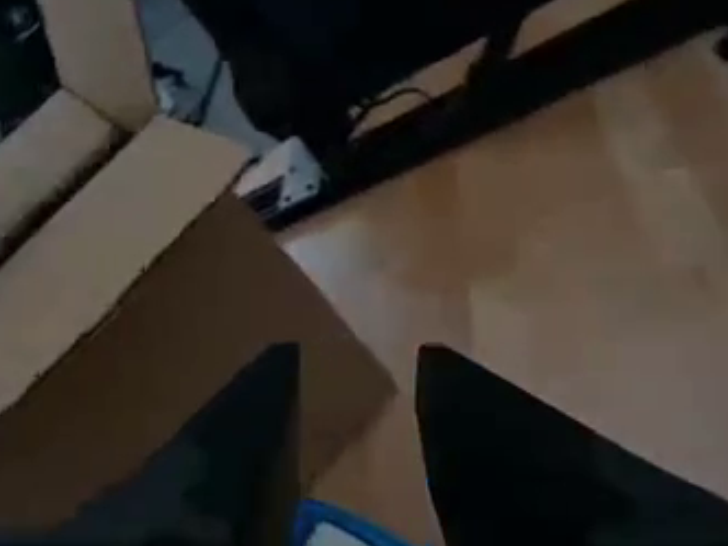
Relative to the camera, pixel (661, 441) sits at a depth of 40.8 centimeters.
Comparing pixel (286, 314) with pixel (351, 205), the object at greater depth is pixel (351, 205).
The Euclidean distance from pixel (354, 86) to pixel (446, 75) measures 10.6 centimeters.
